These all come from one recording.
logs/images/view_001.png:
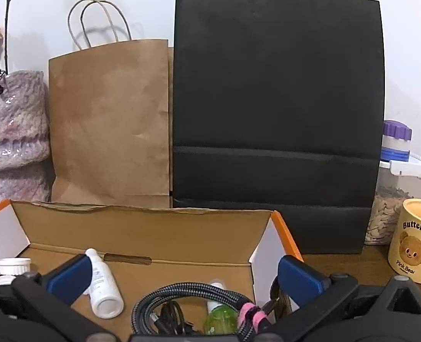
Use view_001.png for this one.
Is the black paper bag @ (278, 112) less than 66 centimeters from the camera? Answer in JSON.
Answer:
{"result": true}
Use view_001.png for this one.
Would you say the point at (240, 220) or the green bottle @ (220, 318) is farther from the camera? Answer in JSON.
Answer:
{"result": "point at (240, 220)"}
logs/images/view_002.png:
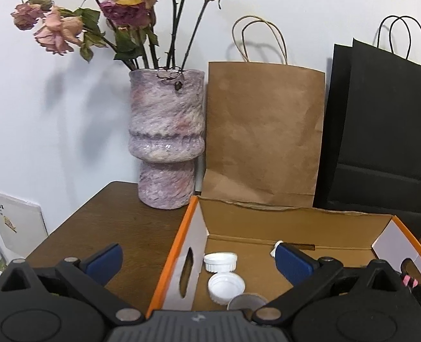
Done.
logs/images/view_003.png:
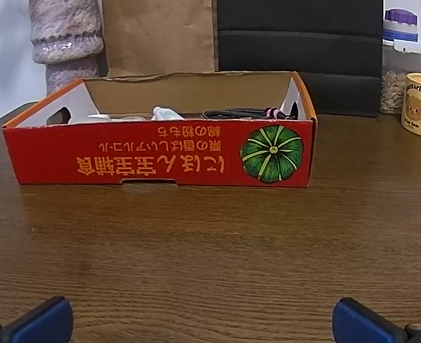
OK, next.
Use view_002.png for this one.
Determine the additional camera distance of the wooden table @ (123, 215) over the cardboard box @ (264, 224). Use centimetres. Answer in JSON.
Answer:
{"result_cm": 6.0}
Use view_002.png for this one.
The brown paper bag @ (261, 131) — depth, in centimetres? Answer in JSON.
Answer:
{"result_cm": 39.7}
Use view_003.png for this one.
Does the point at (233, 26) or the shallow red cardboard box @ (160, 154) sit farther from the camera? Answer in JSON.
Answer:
{"result": "point at (233, 26)"}
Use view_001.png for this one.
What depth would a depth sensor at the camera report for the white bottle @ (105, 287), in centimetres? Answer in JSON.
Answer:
{"result_cm": 22.7}
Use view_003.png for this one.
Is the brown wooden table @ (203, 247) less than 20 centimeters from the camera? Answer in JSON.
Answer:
{"result": false}
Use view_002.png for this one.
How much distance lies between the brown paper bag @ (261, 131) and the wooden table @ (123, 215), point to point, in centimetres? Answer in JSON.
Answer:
{"result_cm": 28.0}
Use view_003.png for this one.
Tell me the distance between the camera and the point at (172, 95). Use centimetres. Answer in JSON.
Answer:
{"result_cm": 60.4}
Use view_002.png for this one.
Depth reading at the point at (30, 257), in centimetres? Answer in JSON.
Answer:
{"result_cm": 26.4}
